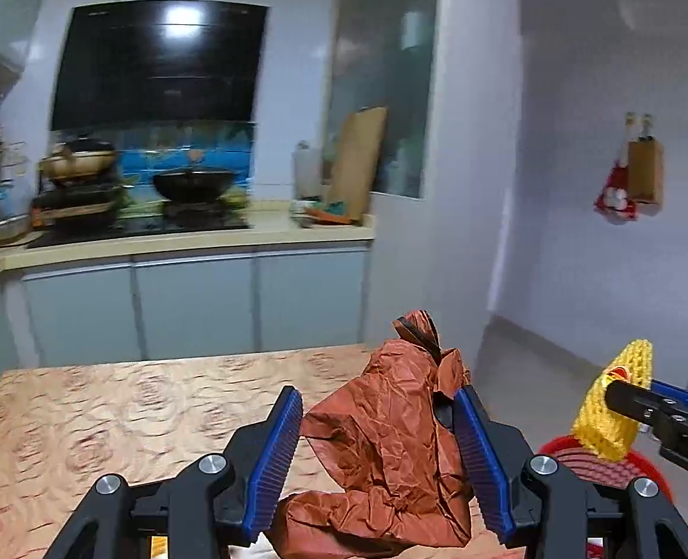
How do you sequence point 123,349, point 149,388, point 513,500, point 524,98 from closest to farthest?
point 513,500
point 149,388
point 123,349
point 524,98

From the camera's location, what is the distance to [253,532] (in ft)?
0.193

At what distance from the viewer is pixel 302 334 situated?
1.204 m

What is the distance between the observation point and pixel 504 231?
7.817 feet

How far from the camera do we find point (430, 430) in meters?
0.102

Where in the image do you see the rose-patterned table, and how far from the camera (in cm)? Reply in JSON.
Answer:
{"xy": [79, 446], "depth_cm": 31.1}

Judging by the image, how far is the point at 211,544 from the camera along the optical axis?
0.158 feet

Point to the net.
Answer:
[600,427]

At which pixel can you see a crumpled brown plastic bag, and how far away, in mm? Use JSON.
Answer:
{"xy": [393, 458], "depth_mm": 98}

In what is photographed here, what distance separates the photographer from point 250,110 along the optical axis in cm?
134.0

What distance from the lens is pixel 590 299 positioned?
1804 millimetres

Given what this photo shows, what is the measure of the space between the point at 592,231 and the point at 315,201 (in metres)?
1.569

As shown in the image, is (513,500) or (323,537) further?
(323,537)

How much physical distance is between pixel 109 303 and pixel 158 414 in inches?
26.09

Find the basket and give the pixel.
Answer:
(606,466)

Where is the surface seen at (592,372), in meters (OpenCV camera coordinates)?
(1.477, 0.534, 1.759)

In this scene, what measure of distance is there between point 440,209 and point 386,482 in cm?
94.8

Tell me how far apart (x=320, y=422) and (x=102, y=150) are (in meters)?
1.233

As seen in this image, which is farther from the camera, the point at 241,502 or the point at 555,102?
the point at 555,102

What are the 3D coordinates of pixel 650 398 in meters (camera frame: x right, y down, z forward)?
(0.162, 0.061, 0.135)

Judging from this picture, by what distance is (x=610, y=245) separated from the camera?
1.657 meters
